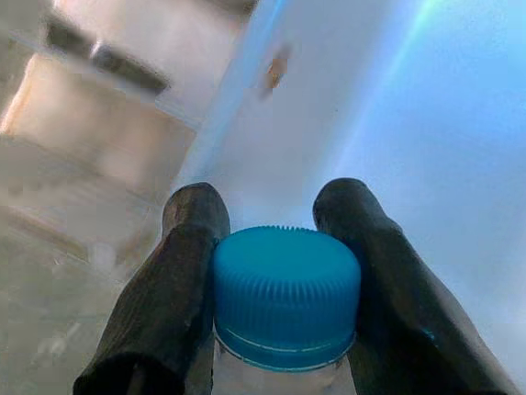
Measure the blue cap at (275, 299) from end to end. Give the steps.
True span: about 2.6 cm
Edge pixels: (216, 299), (358, 299)
Span in pixels = 358 - 216 = 142 px
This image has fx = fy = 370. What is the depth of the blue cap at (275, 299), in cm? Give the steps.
Distance from the camera = focal length * true span / span in pixels = 370 * 2.6 / 142 = 6.8 cm
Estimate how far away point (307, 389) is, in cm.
6.9
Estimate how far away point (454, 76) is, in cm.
14.7
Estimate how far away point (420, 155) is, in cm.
15.0
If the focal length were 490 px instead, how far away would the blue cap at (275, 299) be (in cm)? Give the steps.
Distance from the camera = focal length * true span / span in pixels = 490 * 2.6 / 142 = 9.0 cm
